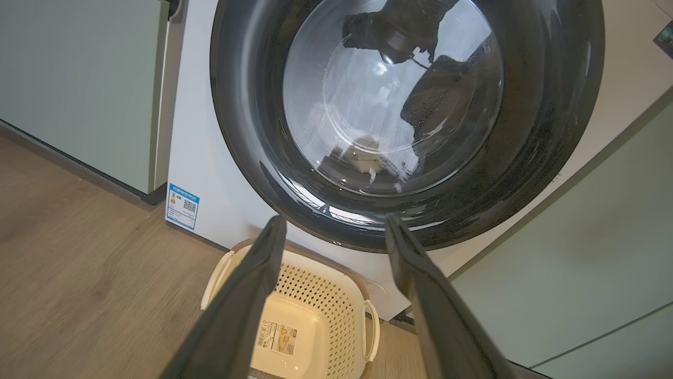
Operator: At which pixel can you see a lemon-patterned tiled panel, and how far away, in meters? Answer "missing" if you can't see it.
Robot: missing
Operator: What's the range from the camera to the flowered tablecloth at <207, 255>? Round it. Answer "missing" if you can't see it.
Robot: missing
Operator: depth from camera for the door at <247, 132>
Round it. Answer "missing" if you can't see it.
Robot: Around 0.40 m.
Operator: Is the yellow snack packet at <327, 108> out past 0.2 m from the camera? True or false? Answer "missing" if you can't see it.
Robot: missing
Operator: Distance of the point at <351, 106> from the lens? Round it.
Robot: Close to 0.40 m.
